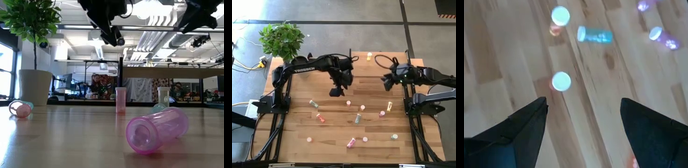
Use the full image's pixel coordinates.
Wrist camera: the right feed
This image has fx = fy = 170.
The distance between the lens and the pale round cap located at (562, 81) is 23.9 centimeters.
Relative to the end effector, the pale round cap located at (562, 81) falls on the left.
